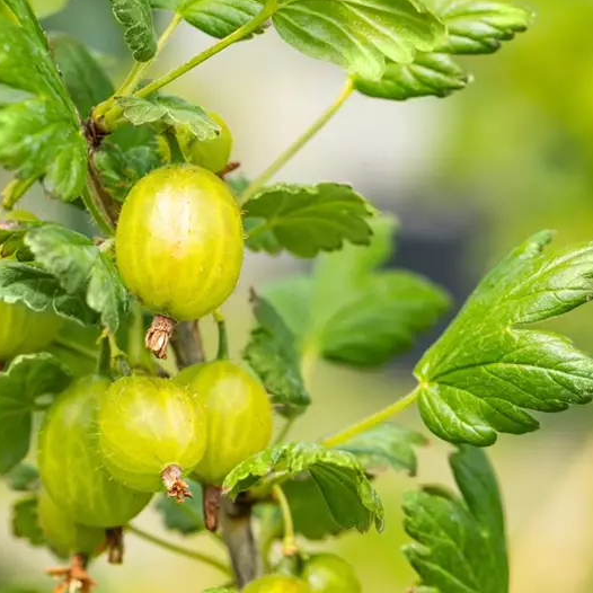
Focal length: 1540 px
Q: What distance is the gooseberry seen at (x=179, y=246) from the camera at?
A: 19.9 cm
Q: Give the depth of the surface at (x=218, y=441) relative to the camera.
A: 21.4 cm
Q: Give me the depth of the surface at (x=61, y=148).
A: 19.6 cm
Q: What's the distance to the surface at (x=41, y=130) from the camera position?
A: 19.5 cm
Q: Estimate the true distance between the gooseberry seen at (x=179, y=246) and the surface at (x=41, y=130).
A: 2.3 cm
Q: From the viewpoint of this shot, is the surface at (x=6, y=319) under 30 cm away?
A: yes
